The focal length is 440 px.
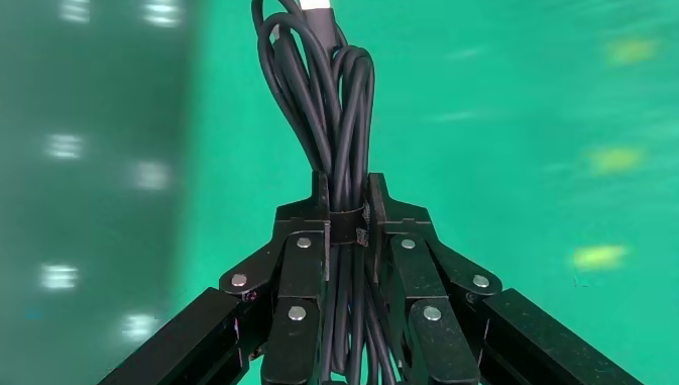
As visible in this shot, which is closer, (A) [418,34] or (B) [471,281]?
(B) [471,281]

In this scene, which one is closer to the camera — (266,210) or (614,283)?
(614,283)

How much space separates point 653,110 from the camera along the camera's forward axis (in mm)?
232

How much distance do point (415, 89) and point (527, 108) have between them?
7.2 cm

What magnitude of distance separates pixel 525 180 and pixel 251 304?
212 millimetres

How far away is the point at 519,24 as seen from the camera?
26.0 cm

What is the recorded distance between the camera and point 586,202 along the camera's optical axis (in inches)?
9.94

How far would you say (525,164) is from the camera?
266 mm

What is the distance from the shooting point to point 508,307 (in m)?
0.100

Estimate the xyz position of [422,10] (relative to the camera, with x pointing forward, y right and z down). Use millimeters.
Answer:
(289, 55, -121)

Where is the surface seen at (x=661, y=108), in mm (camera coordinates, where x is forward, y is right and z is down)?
(230, 167, -44)

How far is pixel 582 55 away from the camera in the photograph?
245 millimetres

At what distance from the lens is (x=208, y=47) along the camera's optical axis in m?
0.379

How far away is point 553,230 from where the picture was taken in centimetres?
26.3

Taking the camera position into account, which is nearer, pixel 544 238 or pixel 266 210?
pixel 544 238

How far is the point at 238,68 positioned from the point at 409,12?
15.2cm

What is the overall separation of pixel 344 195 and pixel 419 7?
0.189 meters
